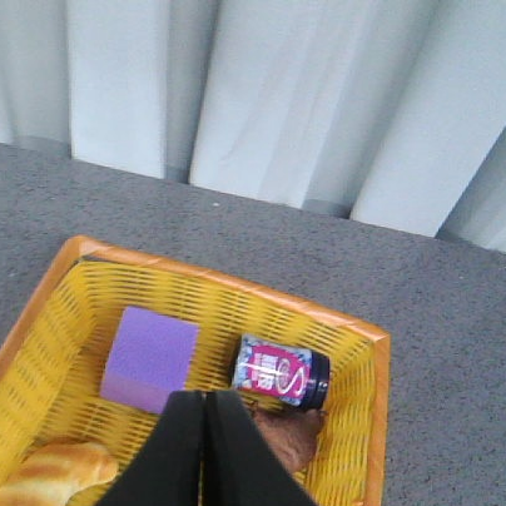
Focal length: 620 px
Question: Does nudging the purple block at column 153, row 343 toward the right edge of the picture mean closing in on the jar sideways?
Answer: Yes.

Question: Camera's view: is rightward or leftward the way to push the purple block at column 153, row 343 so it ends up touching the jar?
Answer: Rightward.

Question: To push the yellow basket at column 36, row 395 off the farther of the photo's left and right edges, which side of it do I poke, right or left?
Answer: Left.

